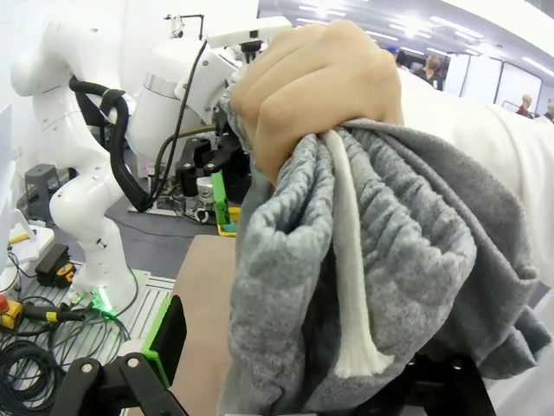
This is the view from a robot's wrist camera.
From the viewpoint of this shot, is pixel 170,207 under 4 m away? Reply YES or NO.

YES

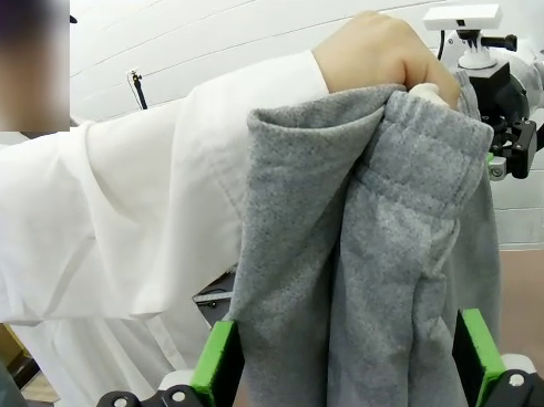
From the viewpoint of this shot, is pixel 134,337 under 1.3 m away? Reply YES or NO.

YES

